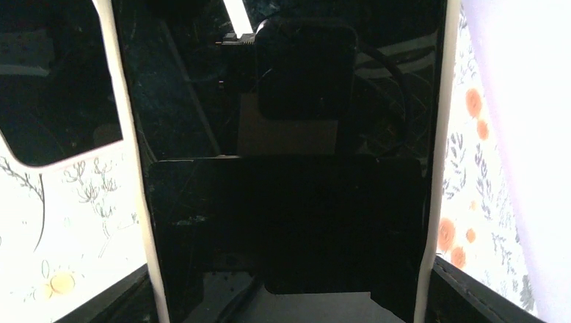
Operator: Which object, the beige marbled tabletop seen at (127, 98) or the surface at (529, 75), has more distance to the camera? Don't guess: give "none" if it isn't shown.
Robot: none
Operator: Point to any white rims, then give the depth in millimetres. Don't guess: give "none" if it isn't shown.
Robot: (139, 172), 73 mm
Operator: In this picture, how far from the camera is the surface at (443, 305) (millimetres)? A rough figure will do.
Robot: I'd estimate 82 mm.
